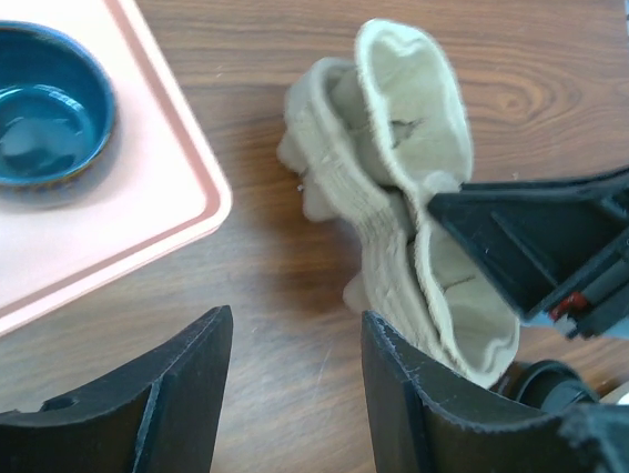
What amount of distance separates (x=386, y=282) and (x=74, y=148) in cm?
19.9

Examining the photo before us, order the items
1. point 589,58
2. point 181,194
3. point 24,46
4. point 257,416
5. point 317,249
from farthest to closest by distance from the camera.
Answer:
point 589,58, point 317,249, point 257,416, point 181,194, point 24,46

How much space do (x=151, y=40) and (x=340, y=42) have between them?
166 mm

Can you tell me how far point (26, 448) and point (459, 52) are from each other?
18.56 inches

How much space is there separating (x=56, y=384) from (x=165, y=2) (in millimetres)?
264

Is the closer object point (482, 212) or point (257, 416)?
point (482, 212)

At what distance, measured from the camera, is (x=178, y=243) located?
26.4 centimetres

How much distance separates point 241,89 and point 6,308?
0.687 feet

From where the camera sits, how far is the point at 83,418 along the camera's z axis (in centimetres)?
6.0

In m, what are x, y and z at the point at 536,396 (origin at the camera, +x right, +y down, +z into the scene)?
(0.162, 0.117, 0.308)

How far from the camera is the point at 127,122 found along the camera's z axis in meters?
0.274

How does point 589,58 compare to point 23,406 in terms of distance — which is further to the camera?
point 589,58

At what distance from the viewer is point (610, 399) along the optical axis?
1.583 feet

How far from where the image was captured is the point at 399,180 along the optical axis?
23.0 cm

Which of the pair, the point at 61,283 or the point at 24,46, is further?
the point at 61,283

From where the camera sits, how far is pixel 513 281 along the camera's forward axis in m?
0.219

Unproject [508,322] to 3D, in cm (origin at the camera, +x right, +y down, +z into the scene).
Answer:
(12.1, 5.4, 26.6)

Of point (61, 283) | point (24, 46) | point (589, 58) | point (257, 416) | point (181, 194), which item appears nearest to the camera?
point (24, 46)

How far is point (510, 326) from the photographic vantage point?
0.869 feet

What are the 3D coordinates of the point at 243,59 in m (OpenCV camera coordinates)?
(-0.054, -0.133, 0.329)

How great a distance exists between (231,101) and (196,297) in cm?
14.5

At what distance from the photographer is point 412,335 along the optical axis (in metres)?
0.233

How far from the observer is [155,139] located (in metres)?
0.281
